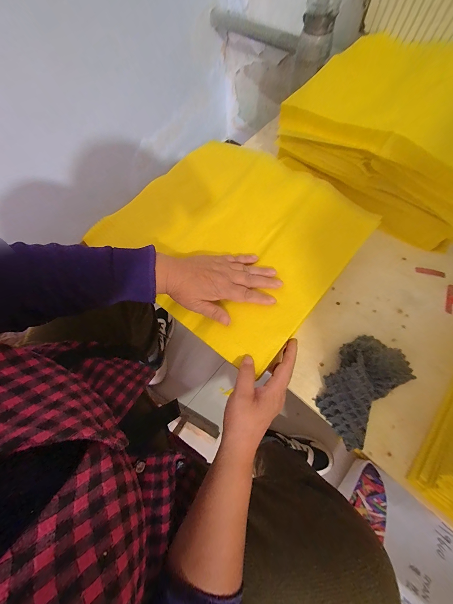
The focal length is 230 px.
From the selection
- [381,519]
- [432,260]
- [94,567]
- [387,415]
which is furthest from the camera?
[381,519]

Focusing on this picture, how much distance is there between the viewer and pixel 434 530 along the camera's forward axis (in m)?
0.497

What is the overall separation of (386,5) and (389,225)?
1.351 feet

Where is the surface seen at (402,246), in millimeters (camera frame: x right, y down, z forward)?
(325, -102, 429)

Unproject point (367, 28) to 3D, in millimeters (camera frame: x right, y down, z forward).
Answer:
(285, -551, 471)

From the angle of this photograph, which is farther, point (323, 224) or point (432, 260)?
point (432, 260)

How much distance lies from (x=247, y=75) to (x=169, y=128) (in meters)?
0.314

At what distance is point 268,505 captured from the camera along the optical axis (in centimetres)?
33.0

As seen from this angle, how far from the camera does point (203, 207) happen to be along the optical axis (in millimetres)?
395

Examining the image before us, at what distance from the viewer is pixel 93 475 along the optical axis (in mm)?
177

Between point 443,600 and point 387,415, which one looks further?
point 443,600

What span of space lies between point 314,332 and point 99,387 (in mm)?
317

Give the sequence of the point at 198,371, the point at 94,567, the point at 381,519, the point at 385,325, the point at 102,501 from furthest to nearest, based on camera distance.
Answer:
1. the point at 198,371
2. the point at 381,519
3. the point at 385,325
4. the point at 102,501
5. the point at 94,567

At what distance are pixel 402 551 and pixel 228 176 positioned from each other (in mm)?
833

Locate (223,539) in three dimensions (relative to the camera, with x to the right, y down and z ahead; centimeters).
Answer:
(-0.3, 23.3, 22.8)

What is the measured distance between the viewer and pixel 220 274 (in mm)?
321

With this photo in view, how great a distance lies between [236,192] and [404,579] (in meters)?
0.814

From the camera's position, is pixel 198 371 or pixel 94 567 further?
pixel 198 371

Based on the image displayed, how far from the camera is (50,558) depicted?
140mm

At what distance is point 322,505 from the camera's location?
0.311 meters

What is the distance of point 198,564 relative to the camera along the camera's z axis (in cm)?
21.5

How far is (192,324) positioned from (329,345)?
0.217m

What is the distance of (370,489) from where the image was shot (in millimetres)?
539
